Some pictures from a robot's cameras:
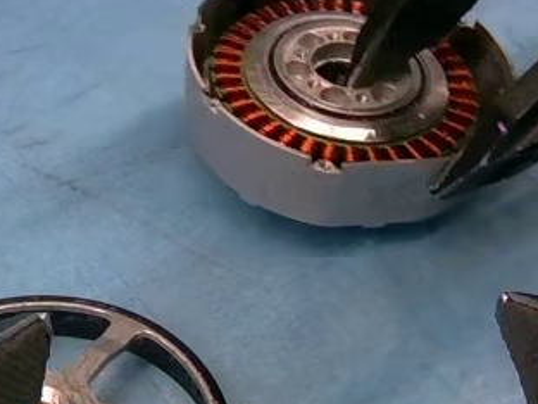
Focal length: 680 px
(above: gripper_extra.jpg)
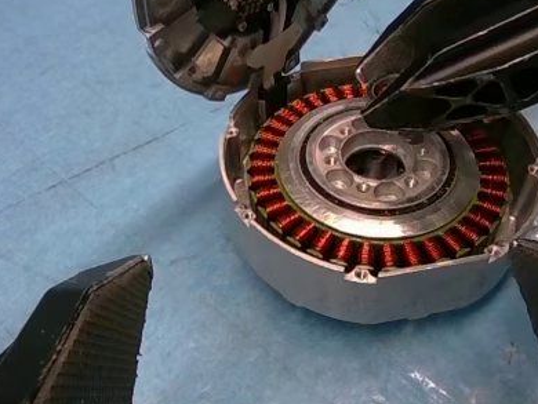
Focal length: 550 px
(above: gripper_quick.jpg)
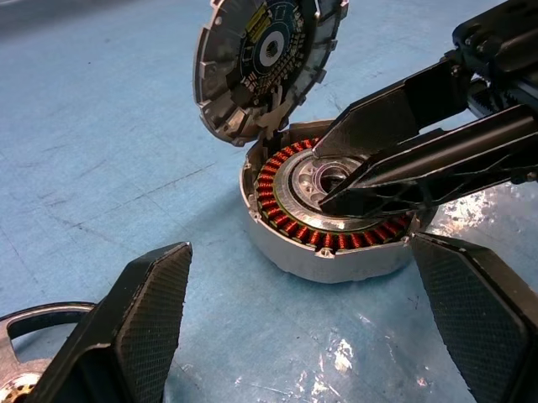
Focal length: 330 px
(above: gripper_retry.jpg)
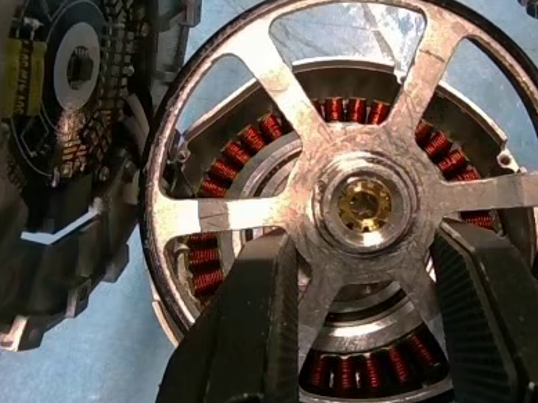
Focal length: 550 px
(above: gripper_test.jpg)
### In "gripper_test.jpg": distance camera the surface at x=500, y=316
Approximately 69 mm.

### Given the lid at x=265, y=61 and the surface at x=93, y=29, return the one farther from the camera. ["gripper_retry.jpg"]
The surface at x=93, y=29.

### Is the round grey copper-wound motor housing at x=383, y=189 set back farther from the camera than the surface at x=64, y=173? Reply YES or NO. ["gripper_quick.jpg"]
NO.

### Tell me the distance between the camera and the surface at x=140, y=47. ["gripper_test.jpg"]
Approximately 117 mm.

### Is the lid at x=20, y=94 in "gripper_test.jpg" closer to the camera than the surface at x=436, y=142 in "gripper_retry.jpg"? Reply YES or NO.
YES.

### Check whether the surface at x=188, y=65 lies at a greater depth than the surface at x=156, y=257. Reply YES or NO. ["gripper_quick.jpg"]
NO.

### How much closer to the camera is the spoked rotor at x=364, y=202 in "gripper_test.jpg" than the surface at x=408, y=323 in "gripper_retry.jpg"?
44 mm.

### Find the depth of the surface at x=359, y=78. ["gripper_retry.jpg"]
Approximately 261 mm.

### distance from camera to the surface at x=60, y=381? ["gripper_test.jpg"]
Approximately 157 mm.

